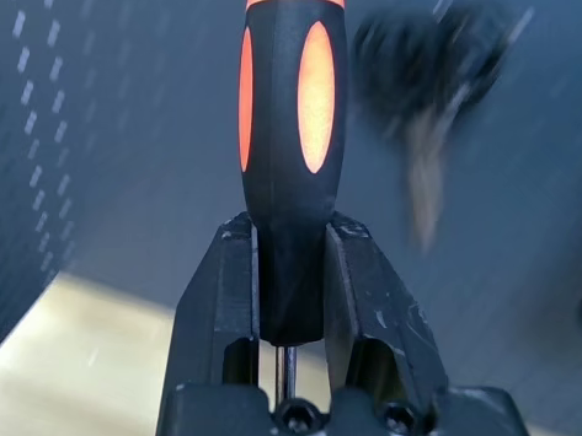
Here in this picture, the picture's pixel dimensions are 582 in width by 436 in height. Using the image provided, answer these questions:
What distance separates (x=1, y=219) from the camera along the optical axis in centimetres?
39.4

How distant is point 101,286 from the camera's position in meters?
0.42

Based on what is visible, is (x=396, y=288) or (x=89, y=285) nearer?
(x=396, y=288)

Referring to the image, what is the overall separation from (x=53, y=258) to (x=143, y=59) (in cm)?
21.3

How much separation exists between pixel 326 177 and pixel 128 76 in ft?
0.75

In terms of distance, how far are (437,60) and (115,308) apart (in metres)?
0.33

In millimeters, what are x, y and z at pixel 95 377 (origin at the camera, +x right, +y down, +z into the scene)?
(-152, 124, 370)

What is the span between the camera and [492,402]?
0.225ft

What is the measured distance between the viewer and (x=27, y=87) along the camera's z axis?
0.32 m

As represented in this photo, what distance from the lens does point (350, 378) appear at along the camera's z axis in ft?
0.29

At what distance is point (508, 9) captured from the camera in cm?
24.2

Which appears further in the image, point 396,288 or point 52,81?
point 52,81

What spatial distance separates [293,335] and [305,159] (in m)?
0.04

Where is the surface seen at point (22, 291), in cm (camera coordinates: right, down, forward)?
(-25.4, 7.0, 44.5)

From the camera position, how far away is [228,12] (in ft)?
0.87

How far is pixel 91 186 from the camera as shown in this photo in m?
0.35

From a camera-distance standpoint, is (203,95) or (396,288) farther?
(203,95)

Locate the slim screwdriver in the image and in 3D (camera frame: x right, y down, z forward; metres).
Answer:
(286, 141), at (-0.001, -0.017, 0.110)
